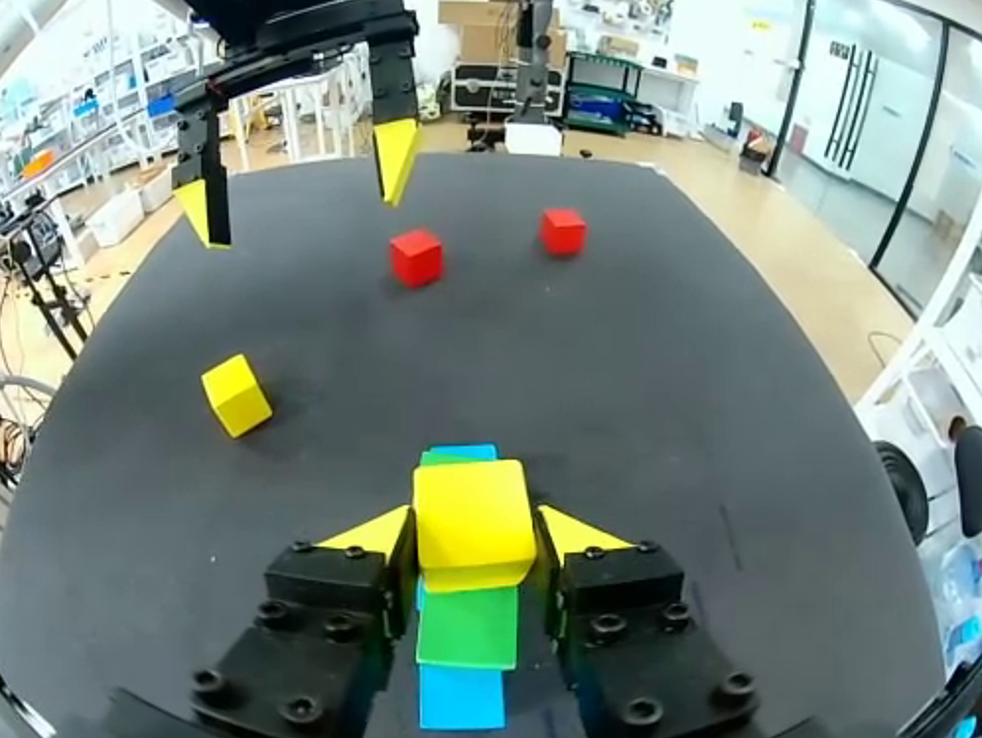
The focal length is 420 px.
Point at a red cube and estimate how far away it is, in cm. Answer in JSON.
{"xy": [413, 251], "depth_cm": 30.0}
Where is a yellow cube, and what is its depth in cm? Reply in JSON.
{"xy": [233, 393], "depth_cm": 20.0}
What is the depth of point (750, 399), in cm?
25.5
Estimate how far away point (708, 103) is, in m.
3.482
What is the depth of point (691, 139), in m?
3.656
